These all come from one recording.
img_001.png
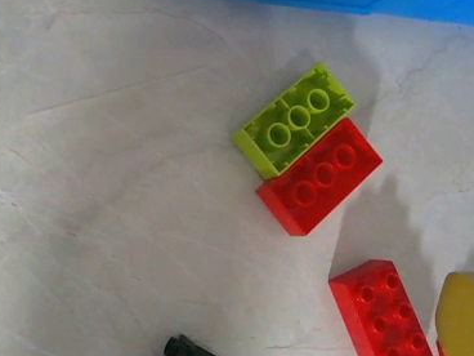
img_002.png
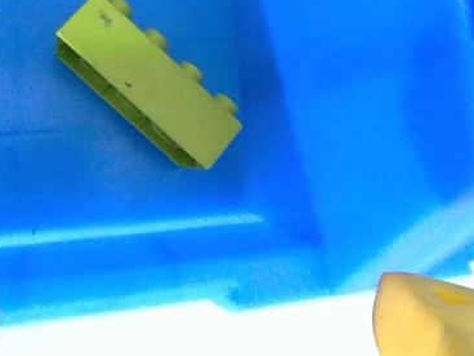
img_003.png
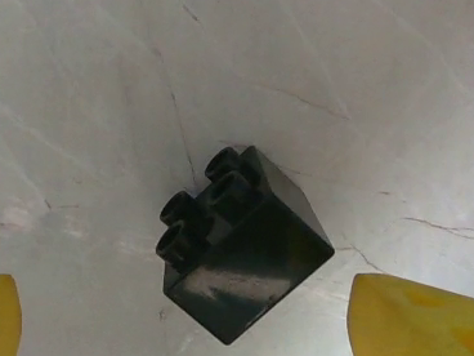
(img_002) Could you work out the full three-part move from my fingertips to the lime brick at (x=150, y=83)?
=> The move is 0.010 m left, 0.011 m up and 0.078 m forward.
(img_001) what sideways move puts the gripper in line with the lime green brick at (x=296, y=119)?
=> Roughly 0.065 m right.
